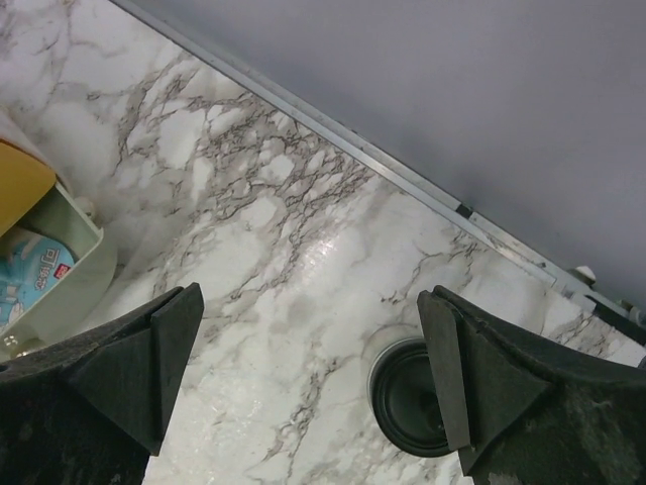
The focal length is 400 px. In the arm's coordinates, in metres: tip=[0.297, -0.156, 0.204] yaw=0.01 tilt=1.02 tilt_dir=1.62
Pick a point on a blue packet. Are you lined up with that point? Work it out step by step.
Blue packet: pixel (34, 260)
Where the gripper would land if it went straight down: (336, 301)
Offset right in the picture ≈ -0.238 m
Offset up in the picture ≈ 0.035 m
Picture right, in the arm's axes = (cos(yaw), sin(yaw)) = (cos(0.01), sin(0.01)) = (1.000, 0.010)
Picture up, in the arm's axes = (-sin(yaw), cos(yaw)) = (-0.010, 1.000)
Move = offset right × picture right + offset up × picture up = -0.238 × (1.000, 0.010) + 0.035 × (-0.010, 1.000) = (-0.238, 0.033) m
New position = tip + move = (0.297, -0.156) + (-0.238, 0.033) = (0.059, -0.123) m
Length of the move = √((-0.238)² + 0.033²) = 0.240 m
Lined up (within 0.02 m)? 0.240 ≥ 0.02, so no
